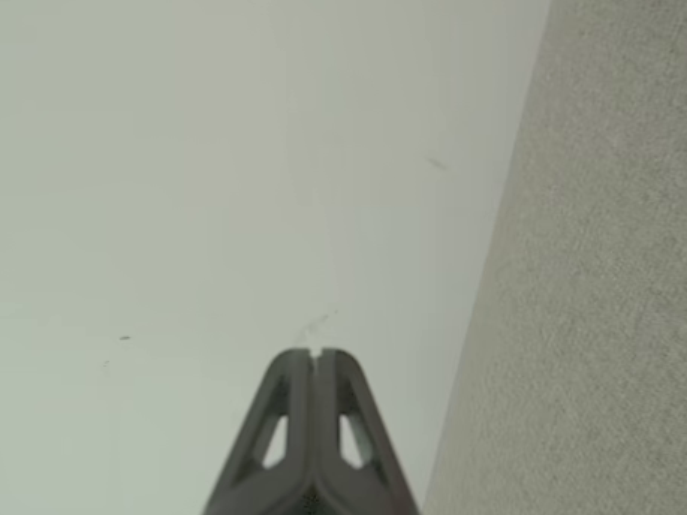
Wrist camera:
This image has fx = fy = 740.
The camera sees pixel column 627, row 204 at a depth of 257 mm.
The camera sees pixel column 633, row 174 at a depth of 255 mm.
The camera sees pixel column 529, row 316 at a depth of 335 mm.
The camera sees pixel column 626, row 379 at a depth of 240 mm.
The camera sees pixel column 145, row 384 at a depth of 660 mm.
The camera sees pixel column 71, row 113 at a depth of 562 mm.
